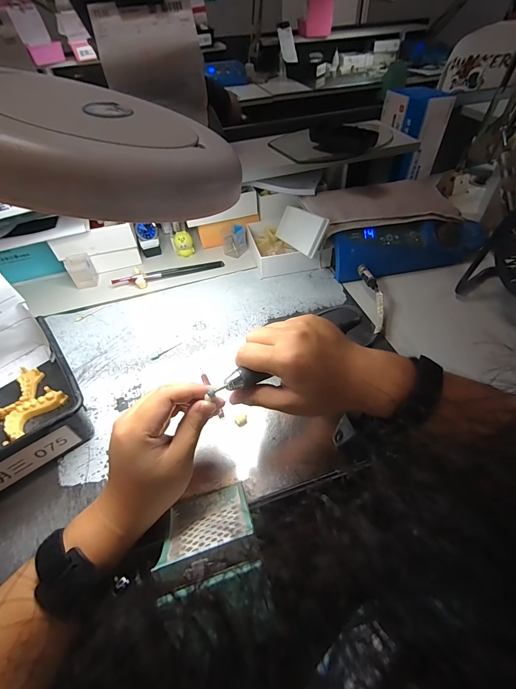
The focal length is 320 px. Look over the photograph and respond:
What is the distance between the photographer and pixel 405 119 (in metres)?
0.594

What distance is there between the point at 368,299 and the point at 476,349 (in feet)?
0.534

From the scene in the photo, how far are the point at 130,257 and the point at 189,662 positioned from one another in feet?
1.888

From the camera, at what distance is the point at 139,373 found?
43.0 centimetres

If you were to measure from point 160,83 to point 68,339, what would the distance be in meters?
0.429

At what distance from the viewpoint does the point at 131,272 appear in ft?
1.862

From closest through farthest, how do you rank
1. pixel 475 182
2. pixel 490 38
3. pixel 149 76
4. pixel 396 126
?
pixel 149 76 < pixel 396 126 < pixel 475 182 < pixel 490 38

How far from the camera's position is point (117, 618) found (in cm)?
25.5

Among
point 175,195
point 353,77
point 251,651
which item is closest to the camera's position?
point 175,195

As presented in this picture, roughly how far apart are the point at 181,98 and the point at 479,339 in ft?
1.969

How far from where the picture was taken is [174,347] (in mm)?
457

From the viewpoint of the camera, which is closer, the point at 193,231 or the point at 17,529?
the point at 17,529

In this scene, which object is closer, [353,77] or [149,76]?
[149,76]

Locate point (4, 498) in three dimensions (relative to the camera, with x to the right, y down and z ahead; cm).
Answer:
(-26.1, 15.7, 33.3)

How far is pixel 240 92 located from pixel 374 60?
3.031 ft

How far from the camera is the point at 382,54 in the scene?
1851 millimetres

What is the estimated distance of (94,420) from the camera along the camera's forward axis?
38.8 cm

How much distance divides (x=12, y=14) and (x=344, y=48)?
1.705 meters

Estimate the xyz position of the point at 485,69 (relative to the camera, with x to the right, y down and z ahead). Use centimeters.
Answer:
(91.1, -110.0, 124.7)

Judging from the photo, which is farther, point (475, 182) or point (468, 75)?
point (468, 75)

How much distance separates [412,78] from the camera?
169.6cm

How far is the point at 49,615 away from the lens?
227mm

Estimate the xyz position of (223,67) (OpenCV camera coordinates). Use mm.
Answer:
(-176, -1426, 1623)
